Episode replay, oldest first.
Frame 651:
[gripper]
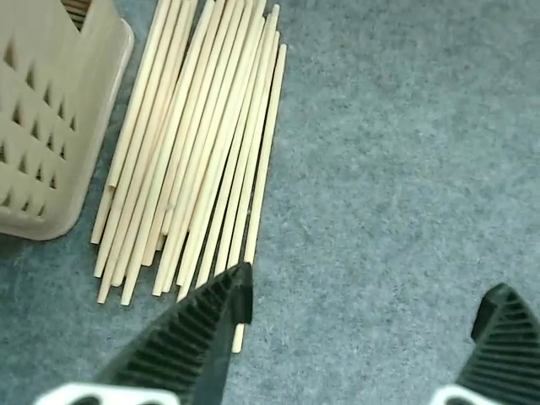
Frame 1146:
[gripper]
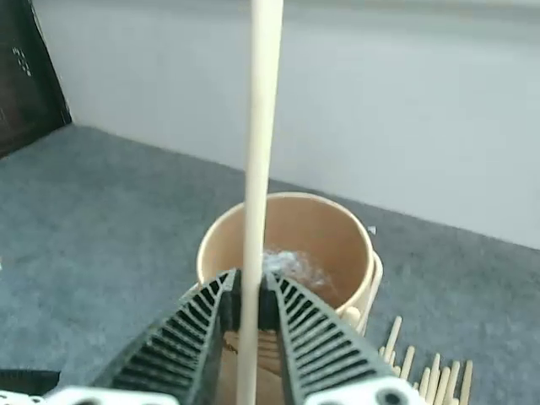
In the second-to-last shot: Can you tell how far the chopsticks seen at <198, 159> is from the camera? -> about 9.2 inches
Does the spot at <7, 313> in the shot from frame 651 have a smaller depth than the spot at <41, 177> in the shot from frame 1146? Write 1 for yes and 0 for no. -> 1
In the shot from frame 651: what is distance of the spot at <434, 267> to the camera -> about 9.3 inches
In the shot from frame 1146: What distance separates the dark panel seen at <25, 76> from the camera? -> about 24.0 inches
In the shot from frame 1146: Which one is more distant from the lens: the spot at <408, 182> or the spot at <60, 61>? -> the spot at <60, 61>
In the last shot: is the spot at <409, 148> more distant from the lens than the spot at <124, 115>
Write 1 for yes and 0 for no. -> 0
